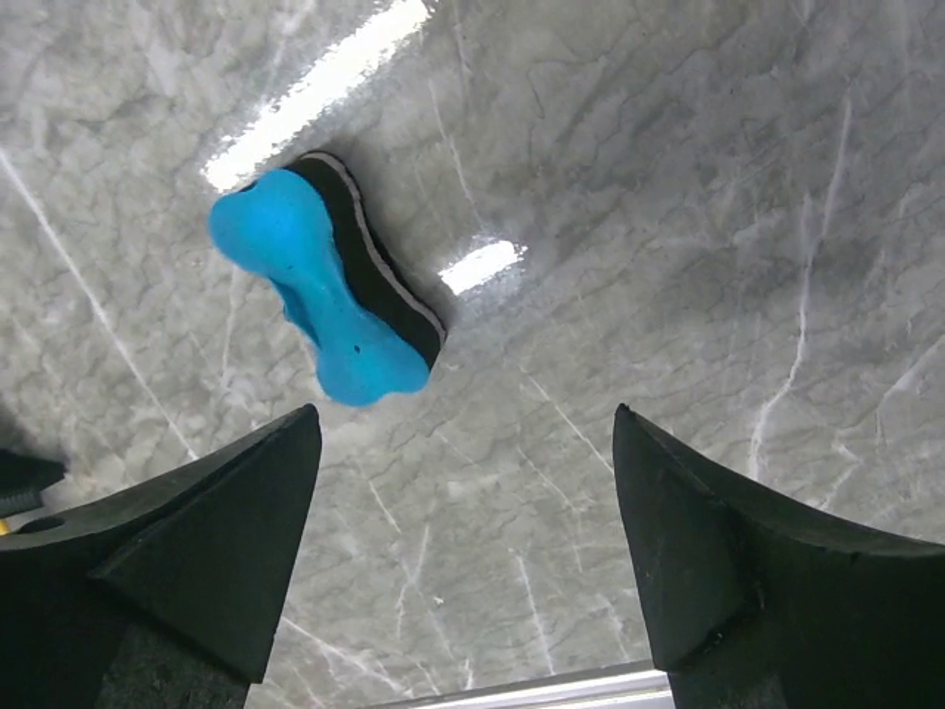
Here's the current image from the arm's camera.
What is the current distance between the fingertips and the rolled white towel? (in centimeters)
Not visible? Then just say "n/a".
n/a
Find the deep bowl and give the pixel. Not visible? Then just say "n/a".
n/a
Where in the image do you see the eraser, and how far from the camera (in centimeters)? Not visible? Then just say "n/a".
<327, 288>, 15.7 cm
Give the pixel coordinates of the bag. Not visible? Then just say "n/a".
n/a
